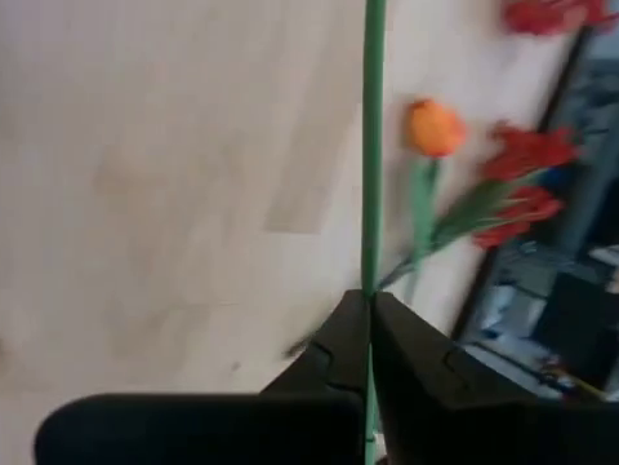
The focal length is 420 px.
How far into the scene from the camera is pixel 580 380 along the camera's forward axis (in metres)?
2.477

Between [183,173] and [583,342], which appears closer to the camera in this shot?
[183,173]

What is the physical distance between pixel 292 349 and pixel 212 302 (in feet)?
0.302

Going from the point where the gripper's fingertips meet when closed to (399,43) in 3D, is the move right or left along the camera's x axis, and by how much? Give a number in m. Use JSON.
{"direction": "right", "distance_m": 0.039}

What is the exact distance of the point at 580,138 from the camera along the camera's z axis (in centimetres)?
238.3

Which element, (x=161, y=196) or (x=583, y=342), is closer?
(x=161, y=196)

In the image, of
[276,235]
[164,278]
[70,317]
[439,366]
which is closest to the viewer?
[439,366]

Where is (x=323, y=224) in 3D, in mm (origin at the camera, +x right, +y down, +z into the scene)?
(9, -5, 274)

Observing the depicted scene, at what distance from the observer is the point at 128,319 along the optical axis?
0.667ft

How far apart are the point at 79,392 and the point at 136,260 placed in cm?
6.9

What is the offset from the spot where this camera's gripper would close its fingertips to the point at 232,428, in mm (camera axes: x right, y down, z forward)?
(-24, -3, -73)

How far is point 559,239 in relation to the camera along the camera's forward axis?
2.160 meters

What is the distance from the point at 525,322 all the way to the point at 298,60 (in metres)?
3.080

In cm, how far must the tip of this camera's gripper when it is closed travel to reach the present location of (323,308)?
20.6

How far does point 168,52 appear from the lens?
169 millimetres

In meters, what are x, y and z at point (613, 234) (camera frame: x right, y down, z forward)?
(1.708, 0.011, 2.226)

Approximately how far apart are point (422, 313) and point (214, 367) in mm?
256

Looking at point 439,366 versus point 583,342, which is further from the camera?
point 583,342

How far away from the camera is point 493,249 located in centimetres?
48.3

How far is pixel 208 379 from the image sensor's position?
0.256 meters

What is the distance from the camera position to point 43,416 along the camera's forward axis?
193 millimetres

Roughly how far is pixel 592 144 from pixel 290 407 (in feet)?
9.408

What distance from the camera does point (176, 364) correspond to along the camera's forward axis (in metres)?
0.234

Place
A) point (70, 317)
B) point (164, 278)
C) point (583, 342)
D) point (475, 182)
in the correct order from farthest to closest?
point (583, 342) > point (475, 182) > point (164, 278) > point (70, 317)

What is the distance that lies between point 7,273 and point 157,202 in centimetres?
6.1

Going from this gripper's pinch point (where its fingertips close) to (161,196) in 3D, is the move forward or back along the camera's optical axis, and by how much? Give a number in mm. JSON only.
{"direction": "forward", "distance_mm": 83}

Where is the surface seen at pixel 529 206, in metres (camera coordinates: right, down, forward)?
(0.243, -0.029, 0.444)
